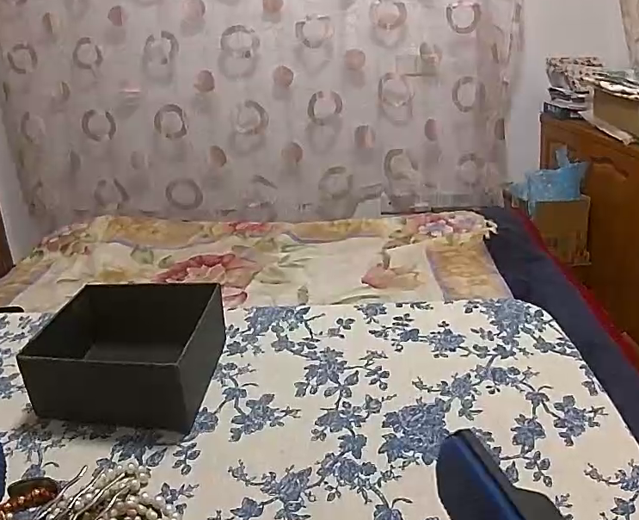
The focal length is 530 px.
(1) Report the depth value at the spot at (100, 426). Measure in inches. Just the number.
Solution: 13.6
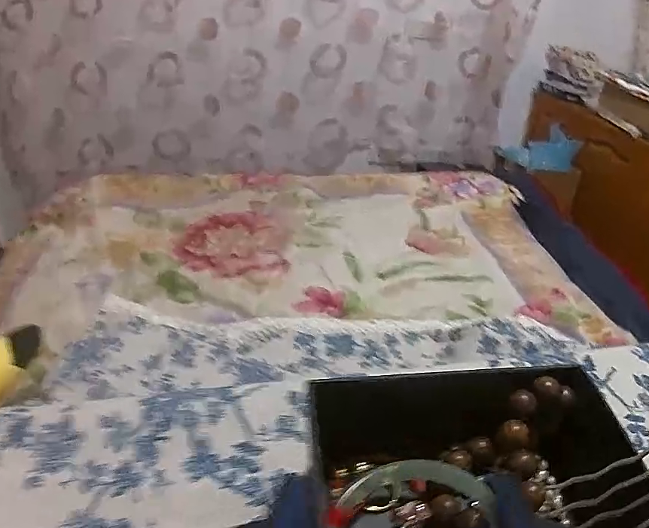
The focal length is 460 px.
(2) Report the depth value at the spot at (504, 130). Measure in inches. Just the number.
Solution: 80.4
